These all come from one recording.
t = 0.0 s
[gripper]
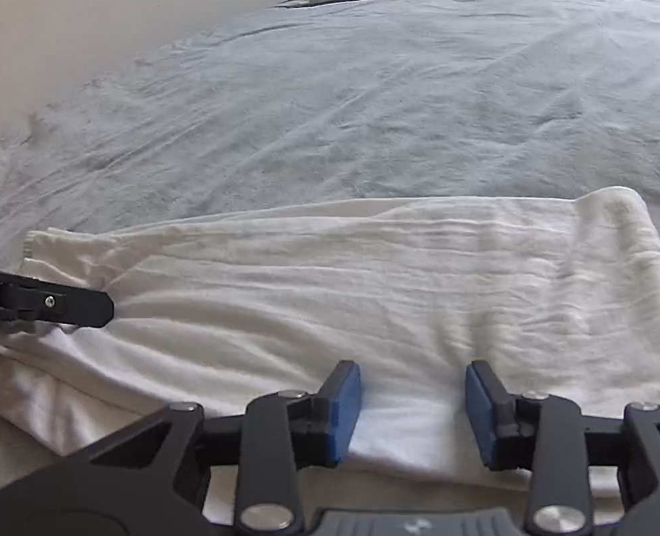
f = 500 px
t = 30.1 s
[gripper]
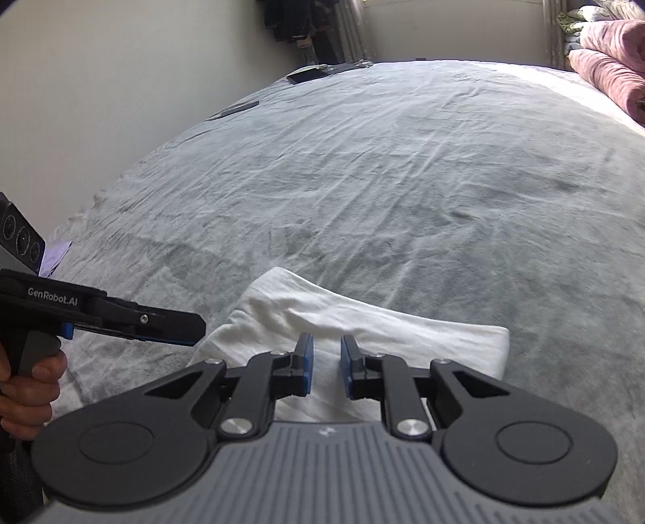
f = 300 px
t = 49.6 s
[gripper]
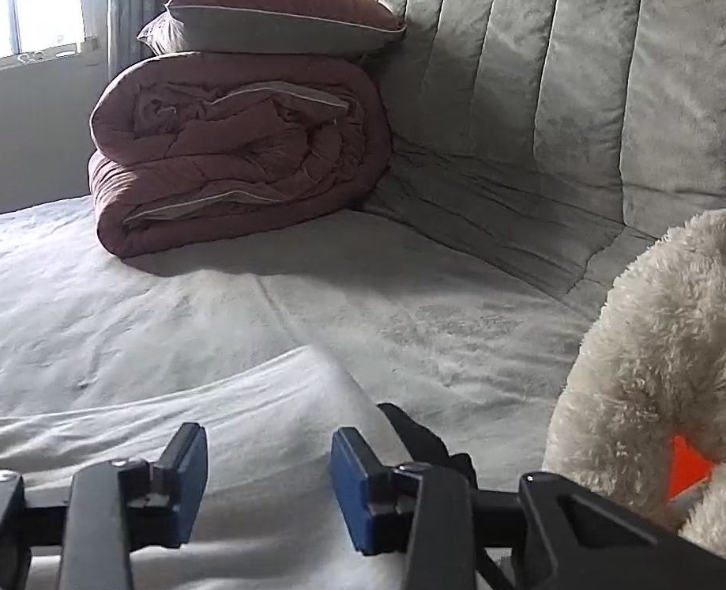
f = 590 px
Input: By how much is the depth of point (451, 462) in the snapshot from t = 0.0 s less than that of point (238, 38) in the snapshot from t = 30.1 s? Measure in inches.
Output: 58.1 inches
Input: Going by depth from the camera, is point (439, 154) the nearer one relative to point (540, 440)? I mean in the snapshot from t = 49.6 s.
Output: nope
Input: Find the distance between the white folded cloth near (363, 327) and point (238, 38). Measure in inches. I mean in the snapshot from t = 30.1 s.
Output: 90.2 inches
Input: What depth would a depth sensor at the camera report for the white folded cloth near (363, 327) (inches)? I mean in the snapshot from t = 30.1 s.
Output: 6.2 inches
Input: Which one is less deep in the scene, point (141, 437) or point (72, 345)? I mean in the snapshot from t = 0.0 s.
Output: point (141, 437)
